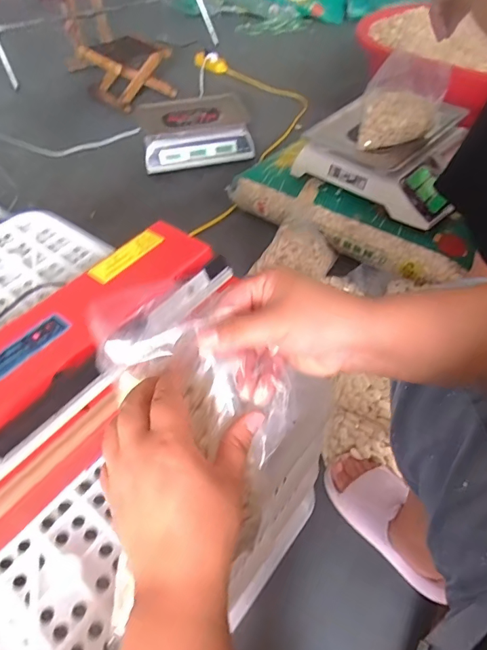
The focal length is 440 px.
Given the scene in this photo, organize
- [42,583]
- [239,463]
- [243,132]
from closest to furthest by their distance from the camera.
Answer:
1. [239,463]
2. [42,583]
3. [243,132]

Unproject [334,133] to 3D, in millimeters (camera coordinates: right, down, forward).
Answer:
(208, -440, 1002)

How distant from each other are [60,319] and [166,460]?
0.25 metres

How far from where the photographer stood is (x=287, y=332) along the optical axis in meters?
0.28

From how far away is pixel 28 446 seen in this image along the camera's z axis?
35.4 centimetres

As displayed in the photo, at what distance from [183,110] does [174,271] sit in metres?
1.22

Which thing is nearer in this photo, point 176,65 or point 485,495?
point 485,495

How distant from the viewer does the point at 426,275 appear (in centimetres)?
94.1

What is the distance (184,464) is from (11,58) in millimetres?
2478

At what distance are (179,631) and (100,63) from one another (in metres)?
2.01

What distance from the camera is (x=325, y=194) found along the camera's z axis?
3.571 ft

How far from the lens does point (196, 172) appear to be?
1.38m

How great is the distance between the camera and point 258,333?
279 mm

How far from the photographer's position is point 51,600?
36.5 cm

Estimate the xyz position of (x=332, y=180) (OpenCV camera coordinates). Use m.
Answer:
(0.205, -0.332, 1.002)

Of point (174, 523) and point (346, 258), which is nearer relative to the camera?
point (174, 523)

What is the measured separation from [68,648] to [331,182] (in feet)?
3.10

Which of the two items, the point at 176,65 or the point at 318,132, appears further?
the point at 176,65

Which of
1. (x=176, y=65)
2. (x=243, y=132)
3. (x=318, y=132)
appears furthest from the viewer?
(x=176, y=65)

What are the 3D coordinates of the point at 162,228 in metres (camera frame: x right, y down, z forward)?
(-0.097, -0.116, 0.525)

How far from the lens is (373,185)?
36.81 inches

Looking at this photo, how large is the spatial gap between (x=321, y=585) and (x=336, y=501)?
138mm

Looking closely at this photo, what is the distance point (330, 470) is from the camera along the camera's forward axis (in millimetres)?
720
